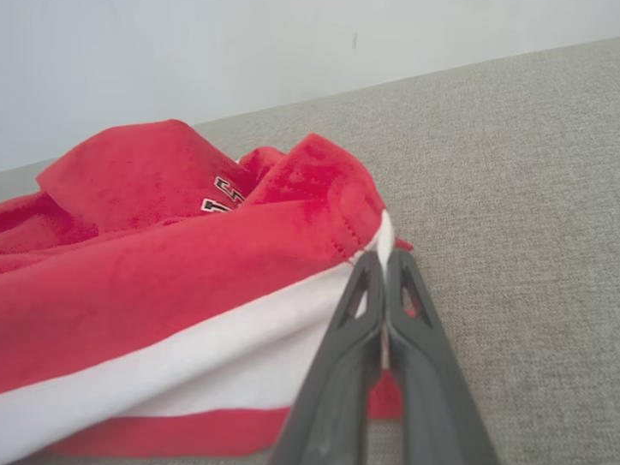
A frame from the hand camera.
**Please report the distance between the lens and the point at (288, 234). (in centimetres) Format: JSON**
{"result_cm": 13.3}

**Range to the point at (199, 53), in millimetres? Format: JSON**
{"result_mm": 580}

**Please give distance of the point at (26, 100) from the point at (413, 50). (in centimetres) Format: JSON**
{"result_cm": 56.4}

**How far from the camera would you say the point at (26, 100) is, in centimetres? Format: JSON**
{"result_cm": 70.0}

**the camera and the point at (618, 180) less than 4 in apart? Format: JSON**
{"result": false}

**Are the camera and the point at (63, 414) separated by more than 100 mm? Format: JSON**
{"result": true}

